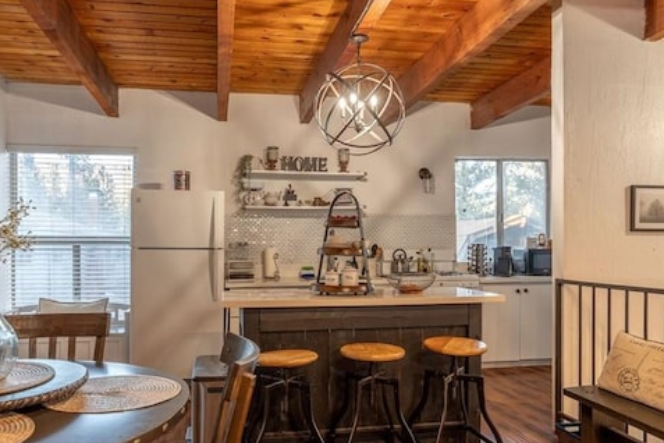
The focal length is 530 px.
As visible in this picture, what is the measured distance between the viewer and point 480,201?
6.00 metres

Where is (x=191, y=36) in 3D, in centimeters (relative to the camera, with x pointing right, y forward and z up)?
(-103, 393, 134)

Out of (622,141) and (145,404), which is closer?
(145,404)

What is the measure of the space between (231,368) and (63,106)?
444 cm

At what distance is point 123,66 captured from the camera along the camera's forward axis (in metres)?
4.52

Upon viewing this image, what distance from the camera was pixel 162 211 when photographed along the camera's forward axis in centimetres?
440

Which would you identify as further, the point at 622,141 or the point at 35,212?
the point at 35,212

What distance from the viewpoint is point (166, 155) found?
5.19m

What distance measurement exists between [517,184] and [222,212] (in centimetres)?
342

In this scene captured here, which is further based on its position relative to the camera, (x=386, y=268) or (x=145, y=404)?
(x=386, y=268)

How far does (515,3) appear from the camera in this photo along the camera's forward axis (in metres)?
3.06

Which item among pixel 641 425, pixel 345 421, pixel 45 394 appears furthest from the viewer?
pixel 345 421

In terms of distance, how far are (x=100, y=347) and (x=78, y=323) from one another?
160 millimetres

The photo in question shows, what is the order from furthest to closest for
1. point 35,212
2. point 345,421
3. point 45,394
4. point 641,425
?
point 35,212
point 345,421
point 641,425
point 45,394

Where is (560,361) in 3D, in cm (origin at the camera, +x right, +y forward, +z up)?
(146, 339, -90)

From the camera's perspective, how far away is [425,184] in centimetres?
573

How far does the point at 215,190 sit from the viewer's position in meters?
5.28

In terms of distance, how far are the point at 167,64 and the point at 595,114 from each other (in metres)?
3.30

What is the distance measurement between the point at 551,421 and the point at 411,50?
2.94 meters

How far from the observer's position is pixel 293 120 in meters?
5.49

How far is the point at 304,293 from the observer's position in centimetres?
326

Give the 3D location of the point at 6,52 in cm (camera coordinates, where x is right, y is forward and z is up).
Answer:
(-252, 411, 130)

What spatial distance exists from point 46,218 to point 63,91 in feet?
3.97
